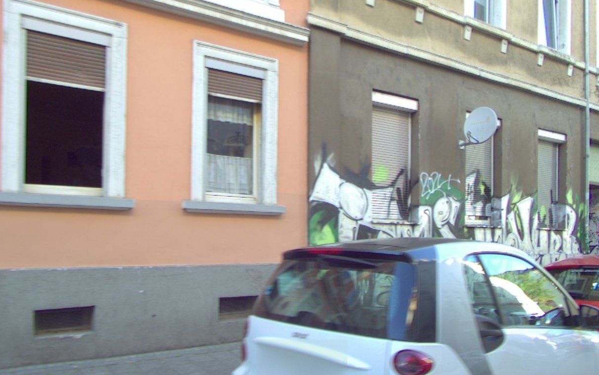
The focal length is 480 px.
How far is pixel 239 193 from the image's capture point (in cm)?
678

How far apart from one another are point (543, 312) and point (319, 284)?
1522mm

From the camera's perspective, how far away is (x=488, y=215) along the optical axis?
10.4 metres

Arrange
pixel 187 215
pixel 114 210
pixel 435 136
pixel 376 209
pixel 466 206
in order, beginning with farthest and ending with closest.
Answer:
1. pixel 466 206
2. pixel 435 136
3. pixel 376 209
4. pixel 187 215
5. pixel 114 210

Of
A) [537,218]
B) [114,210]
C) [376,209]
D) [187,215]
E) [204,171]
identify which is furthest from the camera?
[537,218]

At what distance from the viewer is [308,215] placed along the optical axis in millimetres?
7171

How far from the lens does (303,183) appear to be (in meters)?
7.26

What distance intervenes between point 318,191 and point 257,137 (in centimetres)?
121

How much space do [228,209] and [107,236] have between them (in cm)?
166

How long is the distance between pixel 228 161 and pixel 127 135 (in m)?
1.56

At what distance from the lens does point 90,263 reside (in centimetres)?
520

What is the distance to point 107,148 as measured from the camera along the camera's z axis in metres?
5.53

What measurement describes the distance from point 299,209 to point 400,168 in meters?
2.53

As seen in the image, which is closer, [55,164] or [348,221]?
[348,221]

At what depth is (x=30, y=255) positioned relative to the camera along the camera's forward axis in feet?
16.0

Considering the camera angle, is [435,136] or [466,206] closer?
[435,136]

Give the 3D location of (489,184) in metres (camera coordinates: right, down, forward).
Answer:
(3.82, -0.03, 10.44)

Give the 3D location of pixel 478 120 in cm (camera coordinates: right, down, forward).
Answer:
(311, -110, 913)

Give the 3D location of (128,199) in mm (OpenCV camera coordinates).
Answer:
(-2007, 132, 5508)

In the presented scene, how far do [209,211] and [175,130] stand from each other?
1.09 m

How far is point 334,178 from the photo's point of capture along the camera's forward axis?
24.7 ft

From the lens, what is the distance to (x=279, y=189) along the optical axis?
6994 mm

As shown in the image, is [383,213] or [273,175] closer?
[273,175]
